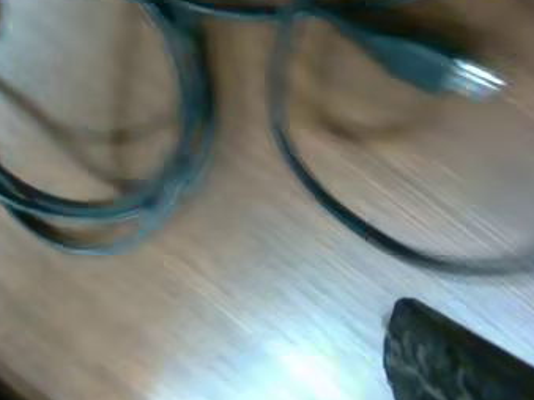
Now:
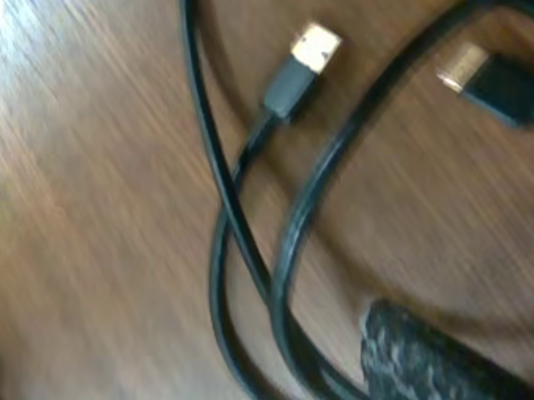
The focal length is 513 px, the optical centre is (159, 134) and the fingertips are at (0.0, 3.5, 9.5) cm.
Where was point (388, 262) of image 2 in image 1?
[70, 112]
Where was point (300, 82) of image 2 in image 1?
out of view
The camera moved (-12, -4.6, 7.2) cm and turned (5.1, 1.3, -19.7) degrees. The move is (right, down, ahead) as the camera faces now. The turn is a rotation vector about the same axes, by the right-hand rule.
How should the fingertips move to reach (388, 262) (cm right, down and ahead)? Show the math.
Same point in image 1: (70, 112)
Lens distortion: small
Without the rotation = (70, 112) rotated by (-5.1, -1.3, 19.7) degrees = (63, 126)
Shift in x = 63 - 388 = -325 px
Pixels from centre = 63 - 159 = -96 px
Depth = (focal length * move right - pixels from centre * move ahead) / shift = (513 * (-12) - (-96) * 7.2) / (-325) = (-6156 - (-691.2)) / (-325) = -5464.8 / (-325) = 16.8 cm
Right of the camera = (x - centre x) * depth / focal length = (388 - 159) * 16.8 / 513 = 7.5 cm
Down from the camera = (y - centre y) * depth / focal length = (262 - 134) * 16.8 / 513 = 4.2 cm
From the fingertips = (right, down, depth) - fingertips = (7.5, 4.2, 16.8) - (0.0, 3.5, 9.5) = (7.5, 0.7, 7.3) cm
Between the fingers? no
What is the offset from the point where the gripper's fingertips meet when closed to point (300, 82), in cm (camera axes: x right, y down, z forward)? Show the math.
Same point in image 1: out of view, so can't triangulate
Depth: about 16.6 cm
Right of the camera = (x - centre x) * depth / focal length = (300 - 159) * 16.6 / 513 = 4.6 cm
Down from the camera = (y - centre y) * depth / focal length = (82 - 134) * 16.6 / 513 = -1.7 cm
From the fingertips = (right, down, depth) - fingertips = (4.6, -1.7, 16.6) - (0.0, 3.5, 9.5) = (4.6, -5.2, 7.1) cm
Between the fingers? no
